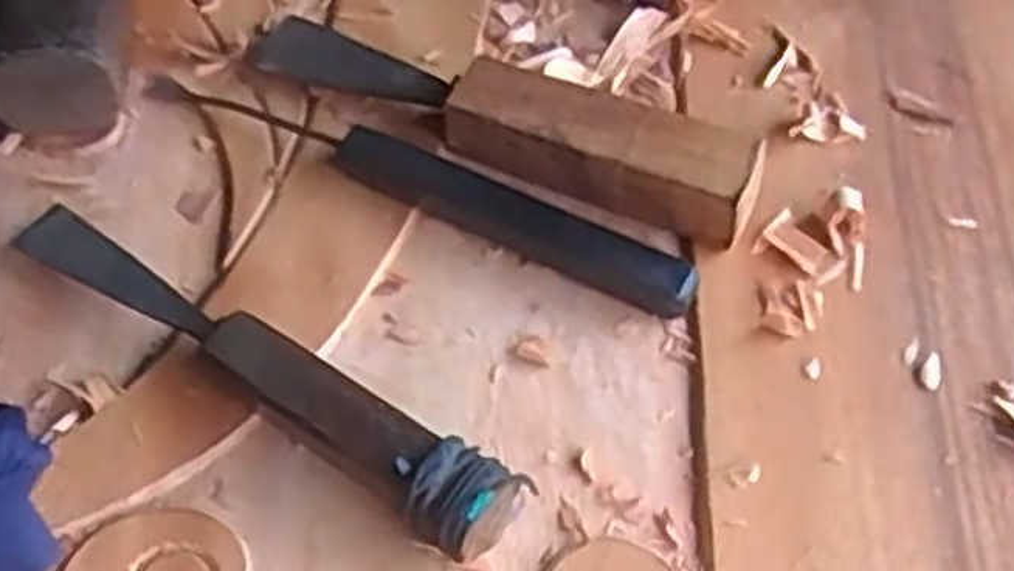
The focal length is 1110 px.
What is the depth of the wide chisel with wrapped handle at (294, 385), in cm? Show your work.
Edges: (13, 239), (504, 530)
True span ≈ 20.7 cm
Span in pixels = √((504 − 13)² + (530 − 239)²) = 571 px
Distance from the camera = focal length × true span ÷ span in pixels = 1110 × 20.7 ÷ 571 = 40.2 cm
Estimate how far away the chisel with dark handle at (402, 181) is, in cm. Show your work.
Edges: (160, 79), (690, 303)
True span ≈ 23.6 cm
Span in pixels = √((690 − 160)² + (303 − 79)²) = 575 px
Distance from the camera = focal length × true span ÷ span in pixels = 1110 × 23.6 ÷ 575 = 45.6 cm
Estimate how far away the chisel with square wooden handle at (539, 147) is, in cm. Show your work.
Edges: (269, 30), (754, 199)
True span ≈ 21.2 cm
Span in pixels = √((754 − 269)² + (199 − 30)²) = 514 px
Distance from the camera = focal length × true span ÷ span in pixels = 1110 × 21.2 ÷ 514 = 45.8 cm
